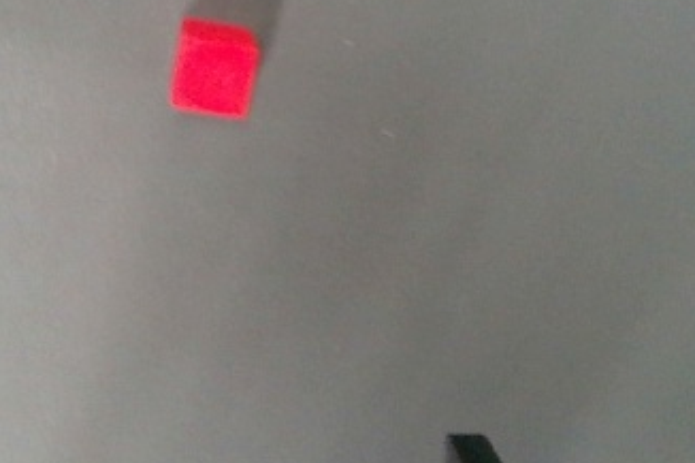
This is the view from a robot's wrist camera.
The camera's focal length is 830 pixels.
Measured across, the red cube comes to 3.7 centimeters.
